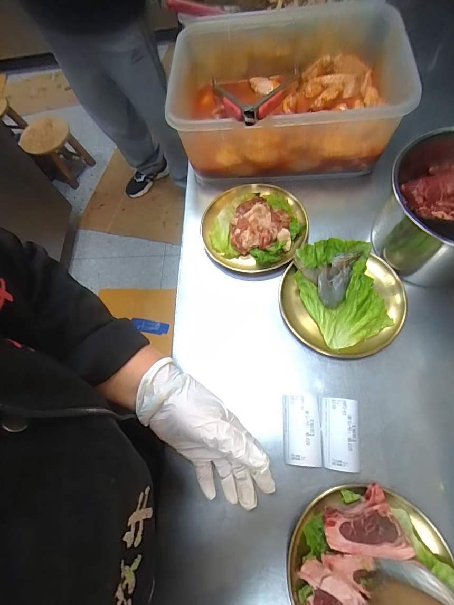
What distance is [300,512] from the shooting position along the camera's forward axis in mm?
344

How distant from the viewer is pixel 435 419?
1.210 ft

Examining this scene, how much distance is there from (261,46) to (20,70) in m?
2.123

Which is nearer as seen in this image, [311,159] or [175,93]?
[311,159]

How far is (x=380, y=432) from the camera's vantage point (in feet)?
1.214

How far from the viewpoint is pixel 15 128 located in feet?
5.562

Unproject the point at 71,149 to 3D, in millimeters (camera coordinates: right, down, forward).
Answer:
(-822, -808, 1619)

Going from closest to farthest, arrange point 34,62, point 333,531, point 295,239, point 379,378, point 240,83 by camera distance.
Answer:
point 333,531 < point 379,378 < point 295,239 < point 240,83 < point 34,62

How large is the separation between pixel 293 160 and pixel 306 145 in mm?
30

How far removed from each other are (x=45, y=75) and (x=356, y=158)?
2149 mm

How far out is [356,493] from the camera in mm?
341

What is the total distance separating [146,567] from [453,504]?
1.097ft

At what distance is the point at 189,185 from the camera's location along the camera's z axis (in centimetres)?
55.2

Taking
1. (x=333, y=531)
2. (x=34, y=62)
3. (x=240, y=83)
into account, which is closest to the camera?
(x=333, y=531)

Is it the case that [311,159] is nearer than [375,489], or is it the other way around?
[375,489]

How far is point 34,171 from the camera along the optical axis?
1.329m

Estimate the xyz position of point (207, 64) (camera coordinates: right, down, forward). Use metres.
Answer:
(-0.034, -0.425, 0.548)

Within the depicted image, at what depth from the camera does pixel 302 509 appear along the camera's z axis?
345 mm

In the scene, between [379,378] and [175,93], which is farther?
[175,93]

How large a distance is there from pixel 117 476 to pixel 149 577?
9.6cm

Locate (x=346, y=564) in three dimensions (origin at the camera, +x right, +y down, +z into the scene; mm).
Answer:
(121, 266, 312)

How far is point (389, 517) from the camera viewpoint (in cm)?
32.2

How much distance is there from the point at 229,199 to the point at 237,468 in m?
0.387
